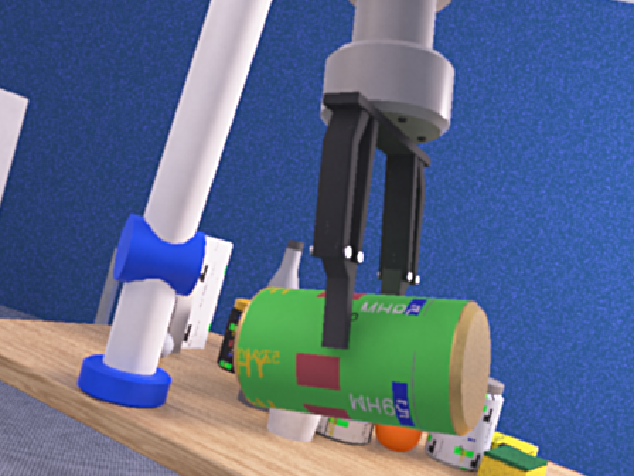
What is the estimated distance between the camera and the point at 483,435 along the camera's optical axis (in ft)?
3.17

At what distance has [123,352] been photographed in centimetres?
85.5

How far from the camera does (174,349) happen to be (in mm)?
1220

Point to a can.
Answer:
(379, 364)

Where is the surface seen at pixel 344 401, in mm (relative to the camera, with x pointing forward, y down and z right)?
(363, 80, 14)

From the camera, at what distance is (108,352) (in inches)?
34.07

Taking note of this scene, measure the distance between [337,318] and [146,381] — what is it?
0.55m

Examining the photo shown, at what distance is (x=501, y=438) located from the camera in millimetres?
1121

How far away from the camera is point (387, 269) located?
1.400 feet

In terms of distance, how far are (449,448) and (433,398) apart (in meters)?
0.67

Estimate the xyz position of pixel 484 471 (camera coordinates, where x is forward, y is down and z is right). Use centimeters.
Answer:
(94.9, 30.1, 21.6)

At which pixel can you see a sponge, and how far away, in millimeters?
[513,469], 929 millimeters

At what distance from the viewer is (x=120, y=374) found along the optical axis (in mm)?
836

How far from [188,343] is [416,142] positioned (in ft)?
3.12

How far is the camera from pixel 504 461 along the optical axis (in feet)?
3.07
